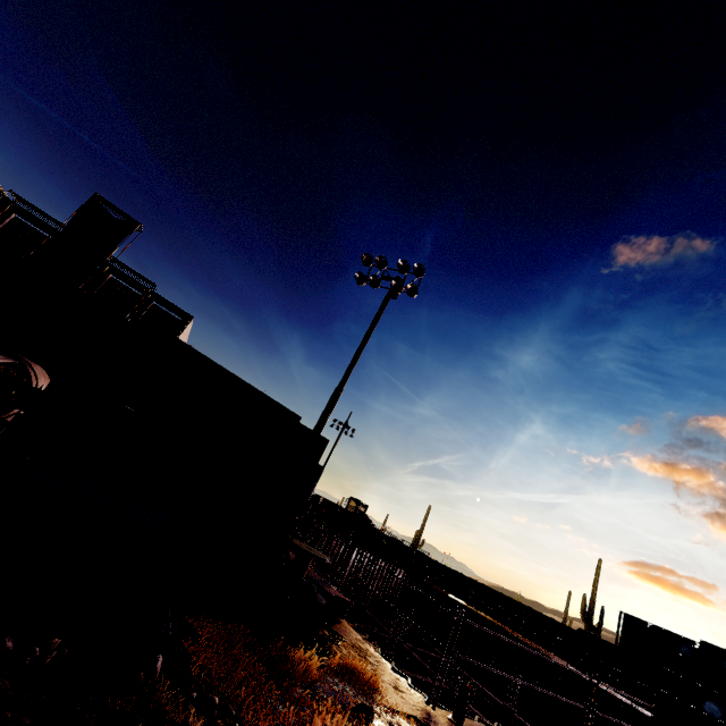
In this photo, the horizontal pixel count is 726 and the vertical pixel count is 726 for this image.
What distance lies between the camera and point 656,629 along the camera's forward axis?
89.6ft

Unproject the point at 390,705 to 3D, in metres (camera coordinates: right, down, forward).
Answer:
(0.37, 4.59, 4.88)

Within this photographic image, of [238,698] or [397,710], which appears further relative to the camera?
[397,710]

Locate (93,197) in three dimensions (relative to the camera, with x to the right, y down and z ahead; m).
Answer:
(-23.24, -14.24, 31.31)

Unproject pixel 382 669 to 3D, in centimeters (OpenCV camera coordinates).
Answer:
(33, 510, 603)

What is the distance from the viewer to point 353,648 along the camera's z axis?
6336 millimetres

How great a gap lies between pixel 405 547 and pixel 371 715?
37931mm

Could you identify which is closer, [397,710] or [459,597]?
[397,710]

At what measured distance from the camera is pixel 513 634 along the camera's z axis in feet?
91.6

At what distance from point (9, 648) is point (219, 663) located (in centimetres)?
188

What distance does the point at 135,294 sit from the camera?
121 ft

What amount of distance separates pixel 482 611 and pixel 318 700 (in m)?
36.9

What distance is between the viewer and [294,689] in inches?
151

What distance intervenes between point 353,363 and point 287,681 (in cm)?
1065

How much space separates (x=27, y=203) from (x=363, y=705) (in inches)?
1594

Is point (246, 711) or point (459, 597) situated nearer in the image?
point (246, 711)

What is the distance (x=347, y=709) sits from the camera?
3.99m

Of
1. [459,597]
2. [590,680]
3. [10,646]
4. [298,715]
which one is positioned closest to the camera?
[10,646]

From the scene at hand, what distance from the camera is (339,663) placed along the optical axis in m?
4.98

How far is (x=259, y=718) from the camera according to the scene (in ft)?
10.3

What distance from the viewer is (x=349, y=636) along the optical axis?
270 inches

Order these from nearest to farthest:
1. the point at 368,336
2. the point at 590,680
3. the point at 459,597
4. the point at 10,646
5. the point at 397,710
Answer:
the point at 10,646
the point at 397,710
the point at 590,680
the point at 368,336
the point at 459,597

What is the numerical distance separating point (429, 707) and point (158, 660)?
453cm
